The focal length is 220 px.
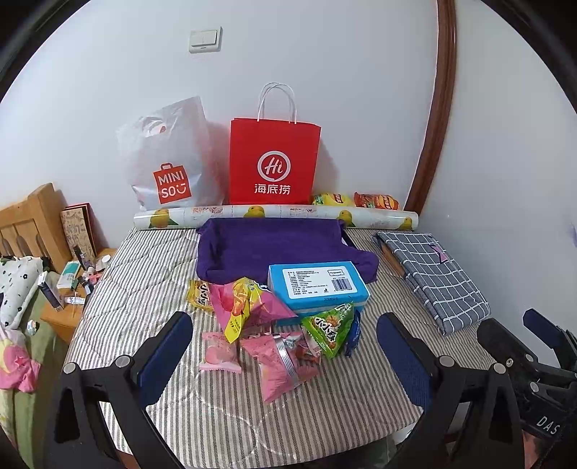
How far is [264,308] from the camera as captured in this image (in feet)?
0.914

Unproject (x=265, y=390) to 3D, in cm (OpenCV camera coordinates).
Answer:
(-2.3, 17.5, 23.8)

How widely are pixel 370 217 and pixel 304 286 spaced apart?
0.392 metres

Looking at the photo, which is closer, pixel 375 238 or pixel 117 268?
pixel 117 268

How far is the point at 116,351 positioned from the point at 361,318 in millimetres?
424

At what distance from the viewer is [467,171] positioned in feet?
1.686

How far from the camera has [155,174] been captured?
1.529 ft

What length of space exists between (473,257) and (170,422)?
0.857 metres

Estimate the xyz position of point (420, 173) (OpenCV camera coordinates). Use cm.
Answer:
(53.1, -30.2, 70.9)

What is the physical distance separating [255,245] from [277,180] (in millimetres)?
190

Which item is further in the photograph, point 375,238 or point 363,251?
point 375,238

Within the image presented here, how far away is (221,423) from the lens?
204 mm

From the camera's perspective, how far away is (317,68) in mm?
472

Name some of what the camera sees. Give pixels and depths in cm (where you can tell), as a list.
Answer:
- folded checked cloth [436, 278]: 44.4 cm
- red paper bag [274, 162]: 53.6 cm
- cluttered nightstand [72, 285]
- white plastic bag [168, 166]: 45.9 cm
- patterned roll [274, 215]: 56.1 cm
- purple cloth-lined bin [274, 249]: 50.6 cm

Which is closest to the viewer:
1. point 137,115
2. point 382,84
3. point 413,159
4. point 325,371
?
point 325,371

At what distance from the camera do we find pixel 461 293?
1.358ft

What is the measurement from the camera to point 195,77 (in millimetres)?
435

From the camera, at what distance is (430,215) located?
0.728 m
